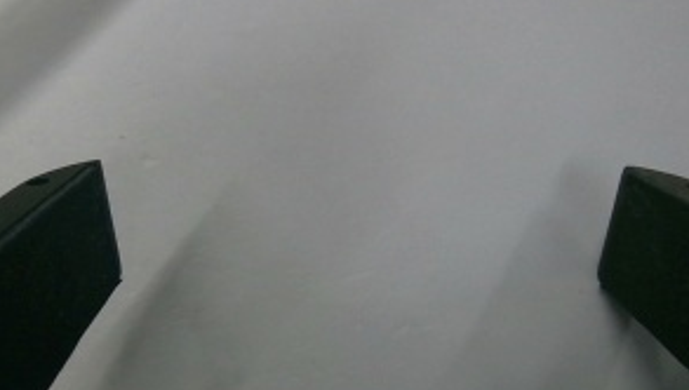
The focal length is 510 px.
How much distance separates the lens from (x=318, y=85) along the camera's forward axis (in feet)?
0.406

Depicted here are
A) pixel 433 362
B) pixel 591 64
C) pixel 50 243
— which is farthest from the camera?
pixel 591 64

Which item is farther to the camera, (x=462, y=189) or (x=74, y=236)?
(x=462, y=189)

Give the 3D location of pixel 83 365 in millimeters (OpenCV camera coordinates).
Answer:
(-54, 35, 104)

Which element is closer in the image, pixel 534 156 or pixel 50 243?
pixel 50 243

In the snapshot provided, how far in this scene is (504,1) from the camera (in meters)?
0.128

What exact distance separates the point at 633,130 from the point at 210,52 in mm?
101

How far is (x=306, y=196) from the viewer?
0.371 feet

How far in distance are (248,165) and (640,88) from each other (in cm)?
9.0

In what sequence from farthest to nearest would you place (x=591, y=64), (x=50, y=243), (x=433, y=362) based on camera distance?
(x=591, y=64) → (x=433, y=362) → (x=50, y=243)

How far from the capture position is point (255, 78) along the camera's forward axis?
0.414 ft

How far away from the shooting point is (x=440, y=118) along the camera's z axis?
11.7cm

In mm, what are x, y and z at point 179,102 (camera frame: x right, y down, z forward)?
(-41, -23, 126)

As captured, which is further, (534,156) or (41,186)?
(534,156)

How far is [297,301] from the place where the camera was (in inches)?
4.11

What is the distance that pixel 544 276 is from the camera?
102 millimetres

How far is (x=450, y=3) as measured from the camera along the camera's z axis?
129 mm

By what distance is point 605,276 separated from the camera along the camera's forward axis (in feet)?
0.329

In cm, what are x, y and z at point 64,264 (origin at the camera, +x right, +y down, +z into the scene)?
(-4.2, 1.0, 7.4)

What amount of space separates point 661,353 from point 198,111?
0.361ft

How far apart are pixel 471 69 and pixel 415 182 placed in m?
0.032
